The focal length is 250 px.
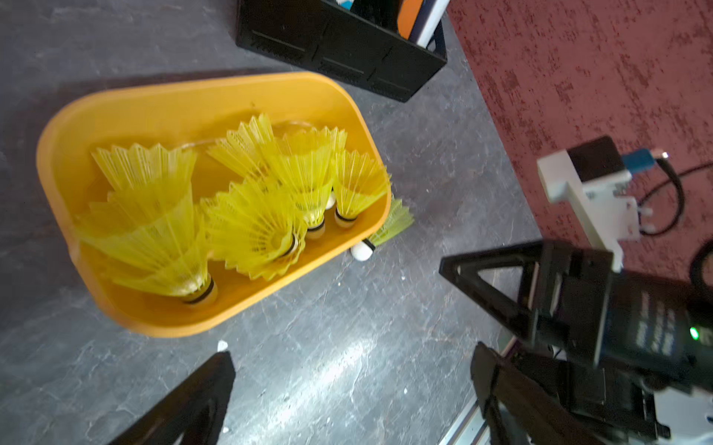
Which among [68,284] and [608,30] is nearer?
[68,284]

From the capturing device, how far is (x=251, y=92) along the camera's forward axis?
0.746ft

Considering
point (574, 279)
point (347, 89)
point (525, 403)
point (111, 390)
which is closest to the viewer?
point (525, 403)

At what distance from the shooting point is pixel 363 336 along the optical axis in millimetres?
293

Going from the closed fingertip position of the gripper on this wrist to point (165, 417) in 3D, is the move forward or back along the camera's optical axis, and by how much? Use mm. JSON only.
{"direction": "back", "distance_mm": 31}

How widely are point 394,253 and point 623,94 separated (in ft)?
1.600

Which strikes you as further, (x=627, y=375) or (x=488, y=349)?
(x=627, y=375)

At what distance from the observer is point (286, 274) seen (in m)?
0.202

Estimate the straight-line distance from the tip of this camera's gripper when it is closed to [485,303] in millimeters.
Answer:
135

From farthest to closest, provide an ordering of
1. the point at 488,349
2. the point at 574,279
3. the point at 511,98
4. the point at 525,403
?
1. the point at 511,98
2. the point at 574,279
3. the point at 488,349
4. the point at 525,403

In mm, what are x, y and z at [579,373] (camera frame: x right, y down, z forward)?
(281, 177, 310)

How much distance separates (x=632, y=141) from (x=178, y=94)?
67.6 centimetres

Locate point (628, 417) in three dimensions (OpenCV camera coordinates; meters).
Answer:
(0.296, 0.198, 0.269)

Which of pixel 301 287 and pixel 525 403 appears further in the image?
pixel 301 287

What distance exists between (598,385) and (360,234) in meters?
0.333

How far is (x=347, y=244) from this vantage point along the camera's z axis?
231mm

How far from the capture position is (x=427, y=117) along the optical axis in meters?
0.433

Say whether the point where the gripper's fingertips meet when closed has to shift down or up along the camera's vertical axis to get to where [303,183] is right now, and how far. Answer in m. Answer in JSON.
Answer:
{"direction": "up", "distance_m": 0.081}

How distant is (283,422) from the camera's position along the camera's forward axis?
0.773ft

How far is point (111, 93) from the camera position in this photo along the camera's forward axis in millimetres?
167

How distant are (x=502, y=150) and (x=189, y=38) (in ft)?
1.846

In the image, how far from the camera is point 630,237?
175mm

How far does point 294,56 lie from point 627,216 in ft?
1.151

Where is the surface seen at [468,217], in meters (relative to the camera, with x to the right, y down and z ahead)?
(0.200, -0.005, 0.433)

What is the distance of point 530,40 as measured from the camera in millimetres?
500

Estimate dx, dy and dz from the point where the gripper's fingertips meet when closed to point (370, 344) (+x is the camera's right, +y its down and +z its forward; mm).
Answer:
(20, 86, 200)

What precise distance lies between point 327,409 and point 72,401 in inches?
7.87
